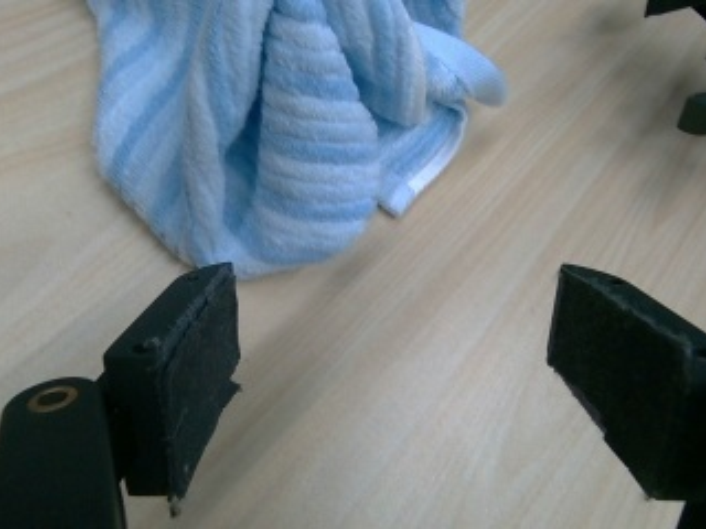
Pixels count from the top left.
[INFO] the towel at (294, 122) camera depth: 13.8 cm.
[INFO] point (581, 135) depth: 25.5 cm.
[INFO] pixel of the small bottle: Not found.
